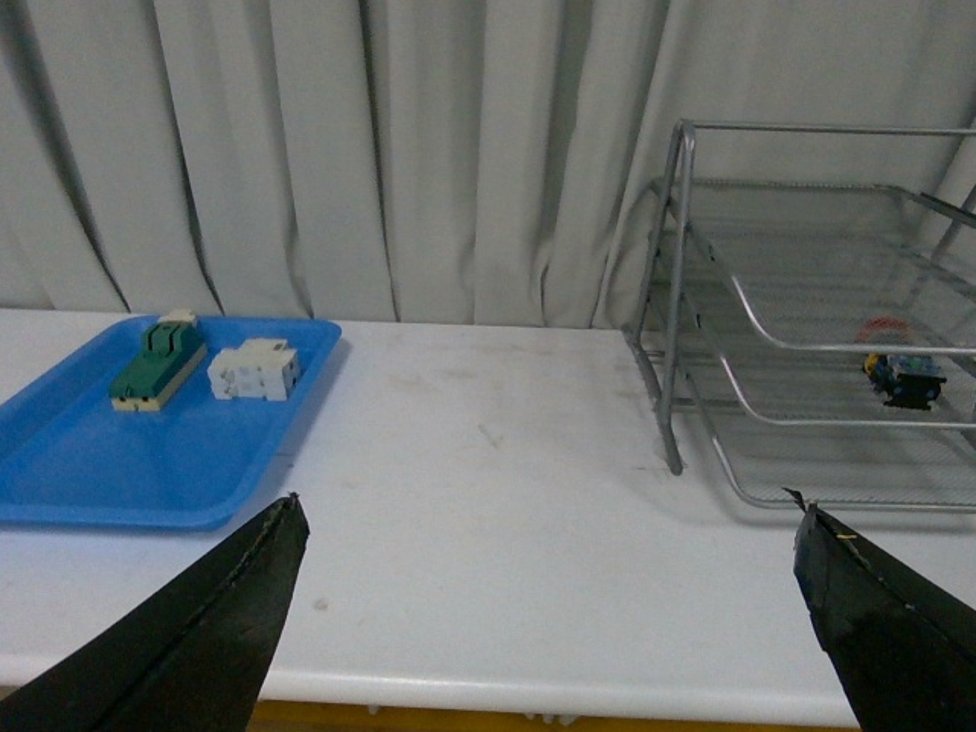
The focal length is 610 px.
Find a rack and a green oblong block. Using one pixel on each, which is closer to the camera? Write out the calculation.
Rack: at (671, 305), depth ≈ 53.7 cm
Green oblong block: at (157, 365), depth ≈ 59.4 cm
Depths: 53.7 < 59.4
Closer to the camera: rack
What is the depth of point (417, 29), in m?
0.562
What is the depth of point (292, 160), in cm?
62.9
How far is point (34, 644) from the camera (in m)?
0.371
